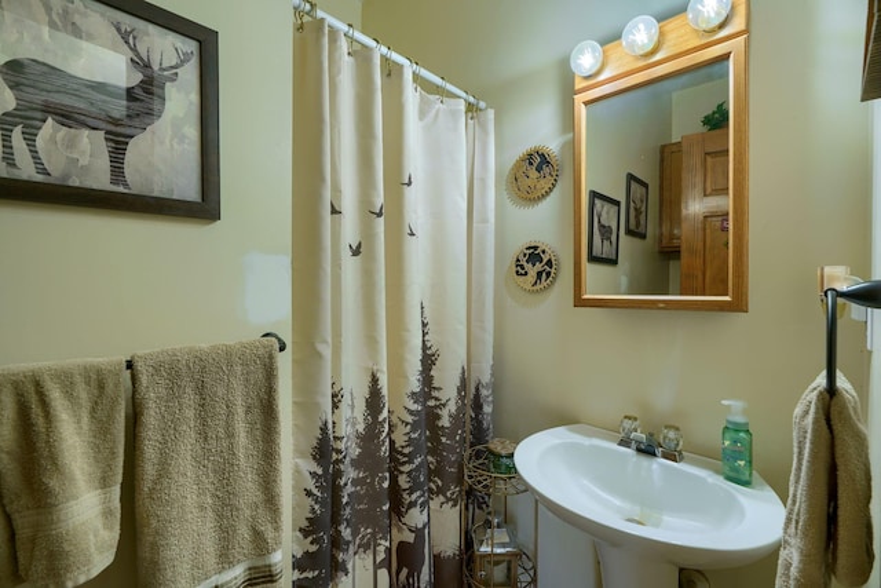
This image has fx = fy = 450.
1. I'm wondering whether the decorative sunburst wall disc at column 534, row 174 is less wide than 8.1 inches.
yep
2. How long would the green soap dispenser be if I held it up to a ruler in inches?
7 inches
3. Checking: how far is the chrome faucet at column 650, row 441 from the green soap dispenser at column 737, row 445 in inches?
7 inches
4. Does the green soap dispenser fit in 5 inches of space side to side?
yep
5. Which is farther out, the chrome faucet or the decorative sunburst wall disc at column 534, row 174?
the decorative sunburst wall disc
